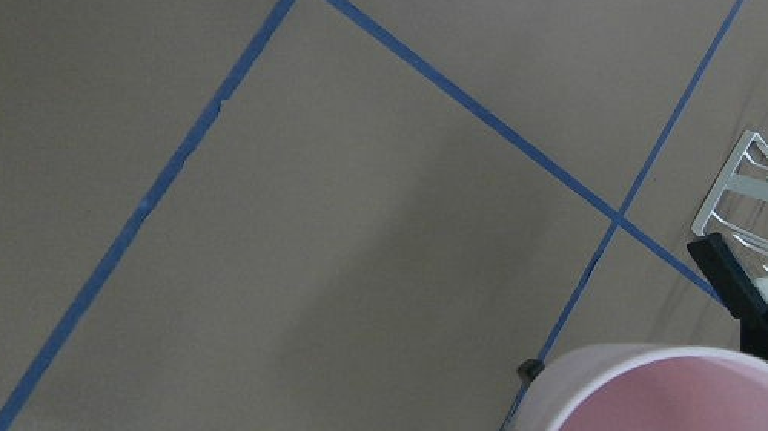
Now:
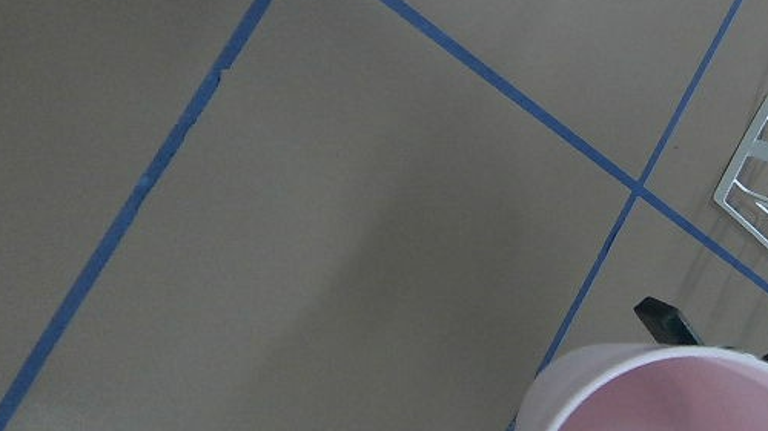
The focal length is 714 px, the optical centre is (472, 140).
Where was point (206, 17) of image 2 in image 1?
[209, 51]
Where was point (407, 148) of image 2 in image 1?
[396, 176]
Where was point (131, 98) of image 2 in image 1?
[135, 126]
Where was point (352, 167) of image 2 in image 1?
[343, 194]
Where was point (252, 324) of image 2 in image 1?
[242, 343]
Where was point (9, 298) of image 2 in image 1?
[12, 313]
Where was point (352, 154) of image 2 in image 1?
[343, 181]
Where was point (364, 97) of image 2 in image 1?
[356, 128]
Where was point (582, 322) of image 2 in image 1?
[562, 348]
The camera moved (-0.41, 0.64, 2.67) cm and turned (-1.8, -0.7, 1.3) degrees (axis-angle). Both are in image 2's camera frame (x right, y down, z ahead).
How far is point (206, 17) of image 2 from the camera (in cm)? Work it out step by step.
Match in image 1: (209, 51)
Lens distortion: small
With the camera's turn undone = (209, 51) rotated by (1.8, 0.7, -1.3) degrees = (216, 34)
Disparity in y = 34 - 17 = 17 px
Pixels from centre = 34 - 140 = -106 px
Depth = (focal length * move down - pixels from centre * move ahead) / disparity = (714 * 0.64 - (-106) * 2.67) / 17 = (456.96 - (-283.02)) / 17 = 739.98 / 17 = 43.5 cm
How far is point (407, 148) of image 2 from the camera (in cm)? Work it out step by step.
Match in image 1: (396, 176)
Lens distortion: small
With the camera's turn undone = (396, 176) rotated by (1.8, 0.7, -1.3) degrees = (405, 155)
Disparity in y = 155 - 148 = 7 px, too small to triangulate
Estimated depth: about 53.7 cm
